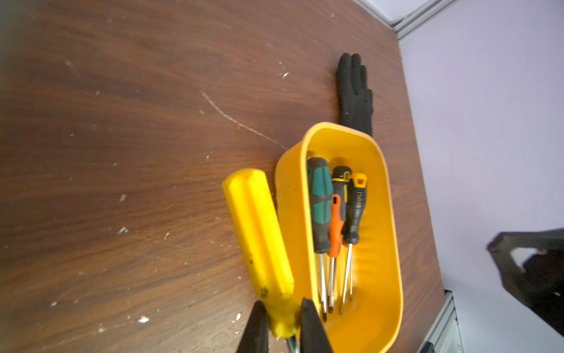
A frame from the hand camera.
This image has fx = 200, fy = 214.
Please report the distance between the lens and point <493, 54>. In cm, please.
45.9 centimeters

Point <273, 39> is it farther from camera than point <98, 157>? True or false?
true

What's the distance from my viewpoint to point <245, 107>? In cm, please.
23.2 centimeters

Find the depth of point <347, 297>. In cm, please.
29.5 centimeters

